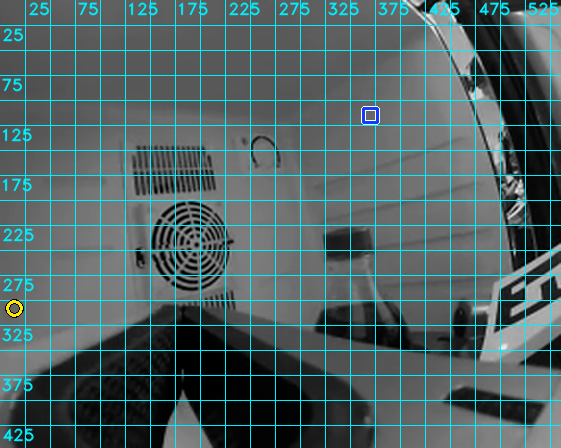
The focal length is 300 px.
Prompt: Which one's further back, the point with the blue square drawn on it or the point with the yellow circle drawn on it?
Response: point with the blue square drawn on it

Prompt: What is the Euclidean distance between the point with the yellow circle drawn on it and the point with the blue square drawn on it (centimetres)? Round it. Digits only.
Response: 36

